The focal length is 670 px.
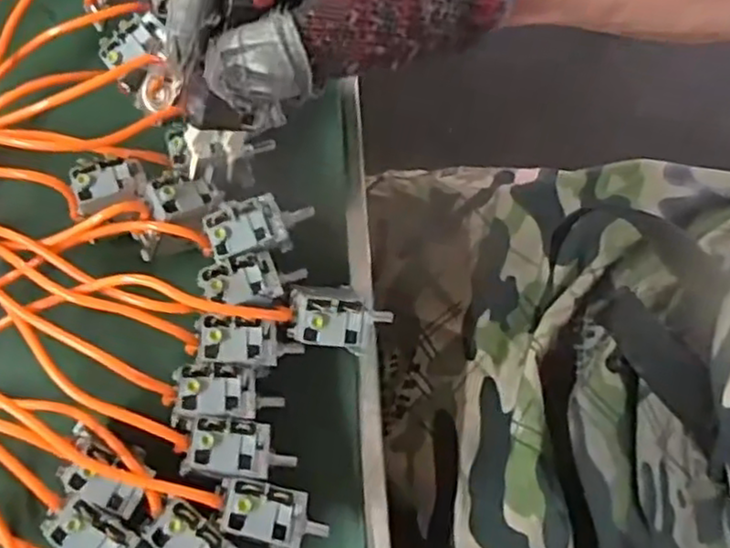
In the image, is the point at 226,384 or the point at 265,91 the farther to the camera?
the point at 226,384

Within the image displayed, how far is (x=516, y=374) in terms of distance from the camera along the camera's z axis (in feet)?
1.446

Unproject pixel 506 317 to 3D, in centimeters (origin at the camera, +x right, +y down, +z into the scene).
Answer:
(8.6, 2.6, 45.3)

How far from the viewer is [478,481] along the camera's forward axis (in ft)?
1.364

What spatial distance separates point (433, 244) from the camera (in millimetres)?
480

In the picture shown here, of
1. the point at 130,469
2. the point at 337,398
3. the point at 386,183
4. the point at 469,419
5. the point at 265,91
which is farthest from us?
the point at 386,183

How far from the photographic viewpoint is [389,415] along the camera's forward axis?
1.454 ft

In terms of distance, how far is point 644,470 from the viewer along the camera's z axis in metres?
0.402

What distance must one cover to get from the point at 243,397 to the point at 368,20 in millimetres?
181

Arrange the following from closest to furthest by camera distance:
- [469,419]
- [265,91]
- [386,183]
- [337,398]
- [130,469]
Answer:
[265,91], [130,469], [337,398], [469,419], [386,183]

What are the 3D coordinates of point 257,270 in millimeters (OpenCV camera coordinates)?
(-55, -2, 330)

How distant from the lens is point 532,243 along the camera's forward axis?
0.464m

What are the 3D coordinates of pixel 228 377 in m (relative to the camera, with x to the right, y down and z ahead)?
(-0.067, 0.049, 0.320)

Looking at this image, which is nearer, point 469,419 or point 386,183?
point 469,419

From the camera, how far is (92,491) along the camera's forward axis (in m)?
0.301

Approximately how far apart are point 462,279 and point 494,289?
0.069ft

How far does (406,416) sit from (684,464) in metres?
0.146

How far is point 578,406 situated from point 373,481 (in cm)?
13.2

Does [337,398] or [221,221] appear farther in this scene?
[337,398]

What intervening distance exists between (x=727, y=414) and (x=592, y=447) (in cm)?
12.3

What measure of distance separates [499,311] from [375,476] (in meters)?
0.142

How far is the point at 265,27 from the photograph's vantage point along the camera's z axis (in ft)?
0.805

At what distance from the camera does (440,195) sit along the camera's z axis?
49.0 centimetres
